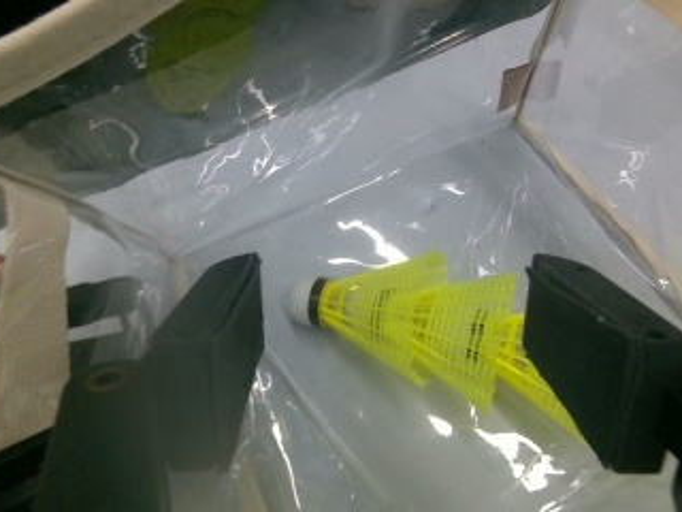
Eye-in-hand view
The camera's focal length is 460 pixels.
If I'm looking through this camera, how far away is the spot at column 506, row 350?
20.5 cm
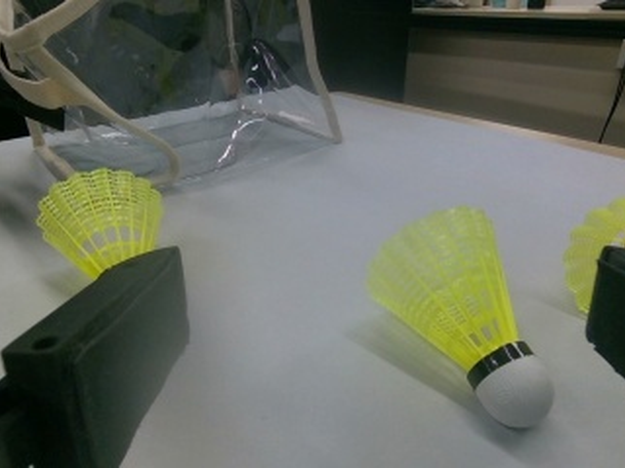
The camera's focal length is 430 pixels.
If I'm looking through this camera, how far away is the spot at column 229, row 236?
29.1 cm
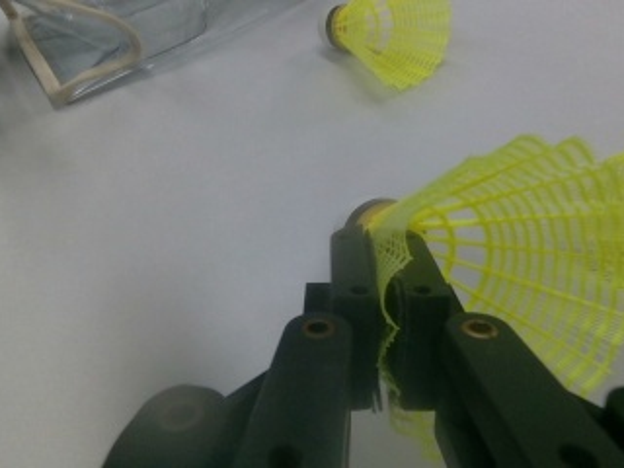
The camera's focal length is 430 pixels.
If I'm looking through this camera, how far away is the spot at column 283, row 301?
16.8 cm
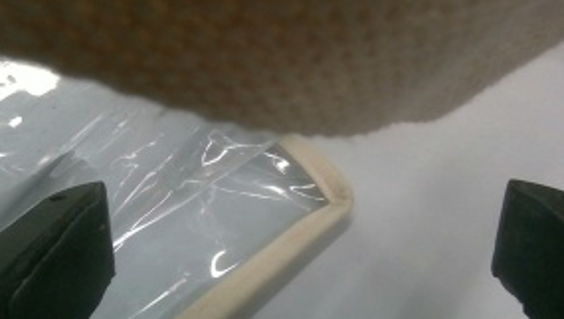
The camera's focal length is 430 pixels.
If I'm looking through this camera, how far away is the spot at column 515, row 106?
25.7 cm
